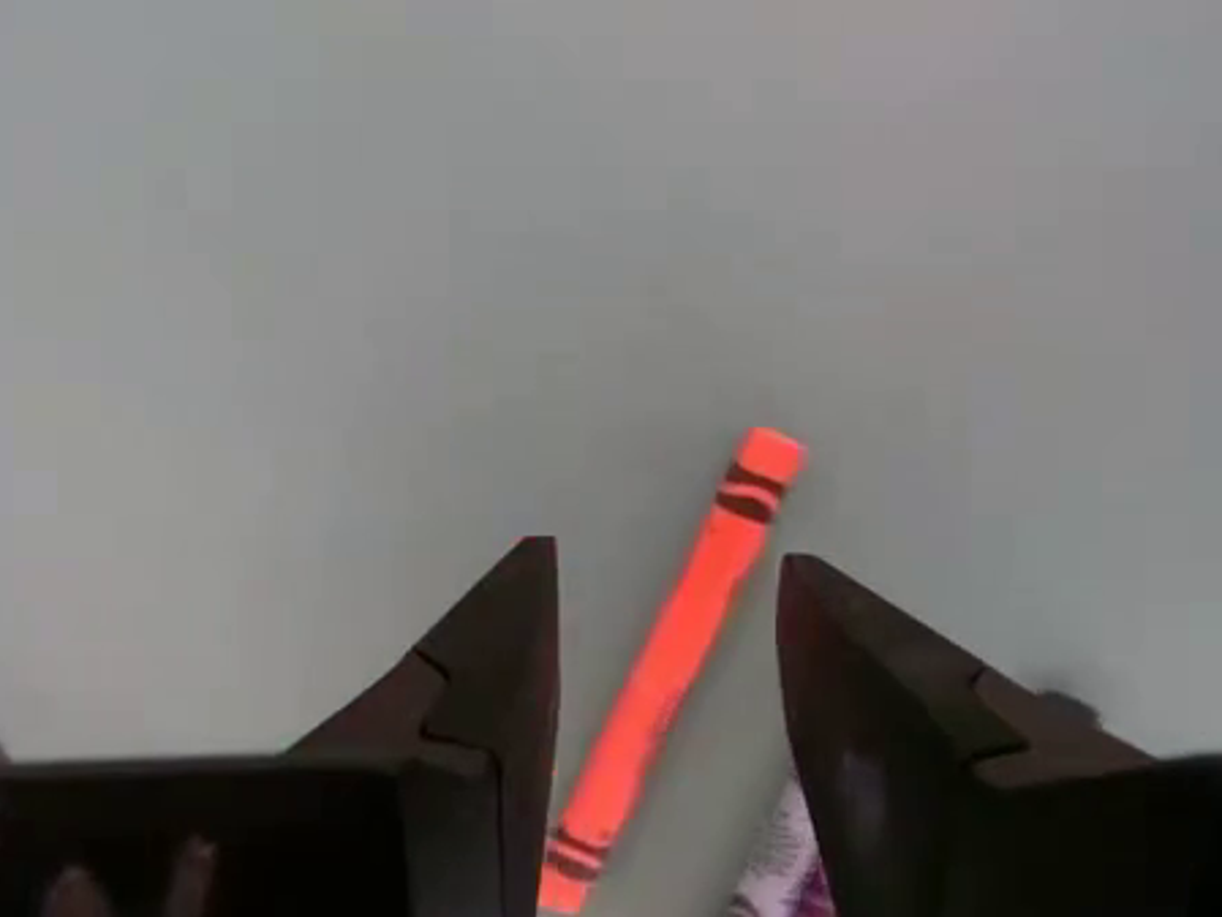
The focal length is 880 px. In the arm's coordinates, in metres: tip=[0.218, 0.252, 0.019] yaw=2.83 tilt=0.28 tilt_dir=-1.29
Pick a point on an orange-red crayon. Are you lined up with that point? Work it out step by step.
Orange-red crayon: at (771, 455)
Where the gripper would land: (688, 548)
Gap right in the picture ≈ 0.012 m
Gap up in the picture ≈ 0.014 m
Picture right, in the arm's axes = (cos(yaw), sin(yaw)) = (cos(2.83), sin(2.83)) = (-0.952, 0.307)
Picture up, in the arm's axes = (-sin(yaw), cos(yaw)) = (-0.307, -0.952)
Move = gap right × picture right + gap up × picture up = 0.012 × (-0.952, 0.307) + 0.014 × (-0.307, -0.952) = (-0.016, -0.010) m
Goal = tip + move = (0.218, 0.252) + (-0.016, -0.010) = (0.202, 0.242) m
Distance to move = √((-0.016)² + (-0.010)²) = 0.019 m
Lined up (within 0.02 m)? 0.019 < 0.02, so yes
